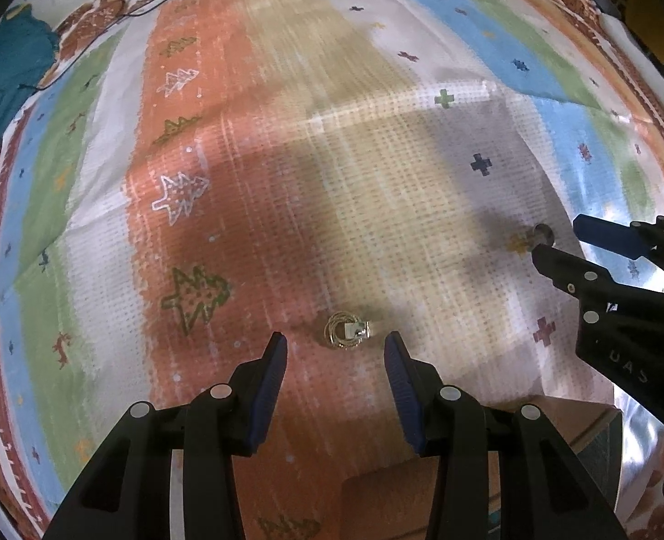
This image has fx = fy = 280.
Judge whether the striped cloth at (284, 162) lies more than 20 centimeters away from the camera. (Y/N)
N
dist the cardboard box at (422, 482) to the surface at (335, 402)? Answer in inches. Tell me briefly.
The distance separating the cardboard box at (422, 482) and the surface at (335, 402) is roughly 2.5 inches.
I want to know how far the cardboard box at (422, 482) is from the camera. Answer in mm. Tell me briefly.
The distance from the camera to the cardboard box at (422, 482) is 107 millimeters.
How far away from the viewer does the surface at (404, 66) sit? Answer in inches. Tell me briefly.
Along the camera's viewing axis, the surface at (404, 66) is 6.8 inches out.
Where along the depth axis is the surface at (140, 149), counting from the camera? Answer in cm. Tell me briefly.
From the viewpoint of this photo, the surface at (140, 149) is 16.4 centimeters away.
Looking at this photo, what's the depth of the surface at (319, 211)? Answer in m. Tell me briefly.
The distance between the lens and the surface at (319, 211) is 0.153 meters.
